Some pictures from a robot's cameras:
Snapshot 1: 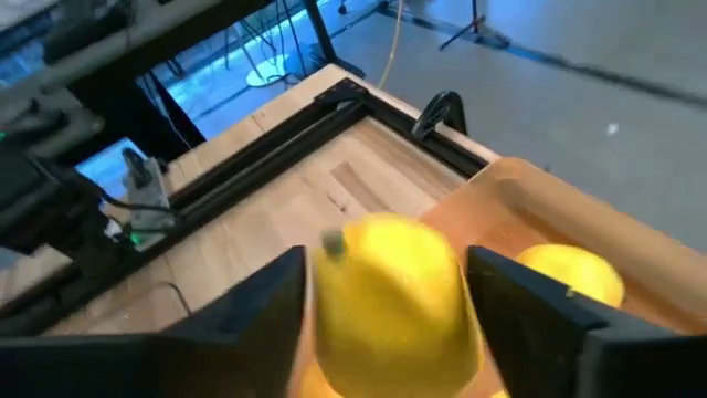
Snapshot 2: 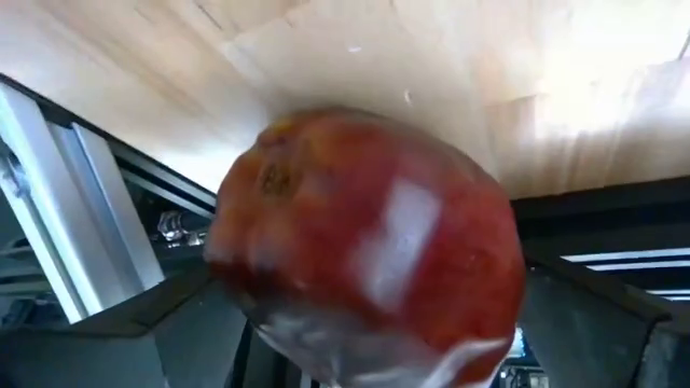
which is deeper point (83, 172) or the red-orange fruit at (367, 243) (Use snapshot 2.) point (83, 172)
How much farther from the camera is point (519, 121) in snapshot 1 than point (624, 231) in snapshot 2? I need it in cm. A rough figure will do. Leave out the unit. 151
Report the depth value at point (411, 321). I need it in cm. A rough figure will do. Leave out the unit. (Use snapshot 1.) 9
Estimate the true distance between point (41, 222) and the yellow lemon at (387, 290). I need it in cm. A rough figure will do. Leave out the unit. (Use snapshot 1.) 40
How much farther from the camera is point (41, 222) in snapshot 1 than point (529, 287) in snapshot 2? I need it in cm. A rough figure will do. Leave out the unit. 25
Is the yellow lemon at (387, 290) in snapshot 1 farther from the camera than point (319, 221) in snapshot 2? yes
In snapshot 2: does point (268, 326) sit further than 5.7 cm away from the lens yes
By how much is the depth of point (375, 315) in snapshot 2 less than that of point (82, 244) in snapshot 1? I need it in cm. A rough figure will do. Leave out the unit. 32
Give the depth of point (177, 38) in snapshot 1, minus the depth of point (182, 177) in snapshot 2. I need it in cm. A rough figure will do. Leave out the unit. 50
